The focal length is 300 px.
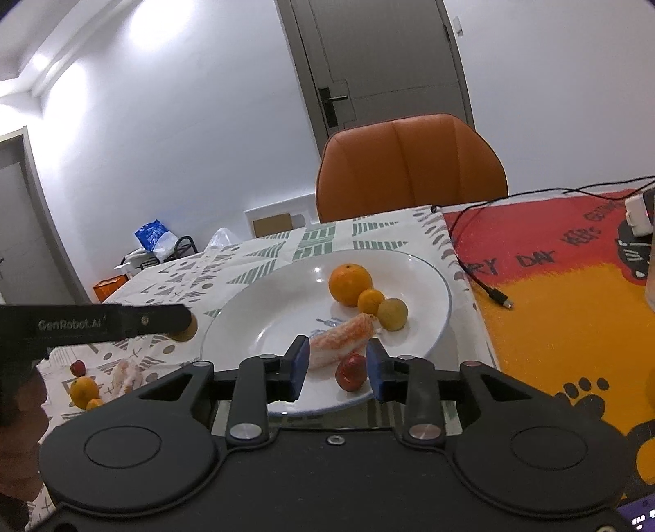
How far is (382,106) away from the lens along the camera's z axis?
1.467 m

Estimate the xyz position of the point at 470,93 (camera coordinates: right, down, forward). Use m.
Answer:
(0.727, -0.956, 1.330)

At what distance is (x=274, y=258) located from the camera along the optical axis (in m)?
0.459

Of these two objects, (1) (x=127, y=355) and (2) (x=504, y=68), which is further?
(2) (x=504, y=68)

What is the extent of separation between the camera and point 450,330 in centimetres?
22.2

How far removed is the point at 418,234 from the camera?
0.404 meters

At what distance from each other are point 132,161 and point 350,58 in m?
1.602

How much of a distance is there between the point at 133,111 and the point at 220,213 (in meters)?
1.015

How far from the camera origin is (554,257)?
287 millimetres

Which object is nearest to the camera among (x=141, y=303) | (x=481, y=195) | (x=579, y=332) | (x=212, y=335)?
(x=579, y=332)

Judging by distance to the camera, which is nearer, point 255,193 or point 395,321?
point 395,321

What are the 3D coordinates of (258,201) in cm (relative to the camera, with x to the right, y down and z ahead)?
(-47.0, -42.1, 178.9)

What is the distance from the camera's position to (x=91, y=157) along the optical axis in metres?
1.696

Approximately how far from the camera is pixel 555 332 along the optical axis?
0.197m

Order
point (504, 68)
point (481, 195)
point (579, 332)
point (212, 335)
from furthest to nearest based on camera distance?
point (504, 68), point (481, 195), point (212, 335), point (579, 332)

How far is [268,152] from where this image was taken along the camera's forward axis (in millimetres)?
1647

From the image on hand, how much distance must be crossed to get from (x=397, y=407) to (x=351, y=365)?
0.139ft

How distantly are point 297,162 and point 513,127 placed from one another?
1.157 metres

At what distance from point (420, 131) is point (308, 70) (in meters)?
1.069

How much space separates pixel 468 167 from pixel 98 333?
78.0 centimetres

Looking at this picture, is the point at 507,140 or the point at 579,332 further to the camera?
the point at 507,140

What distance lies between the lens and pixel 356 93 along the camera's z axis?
1.449 meters

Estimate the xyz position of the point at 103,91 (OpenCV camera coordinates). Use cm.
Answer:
(-170.1, -131.3, 144.6)
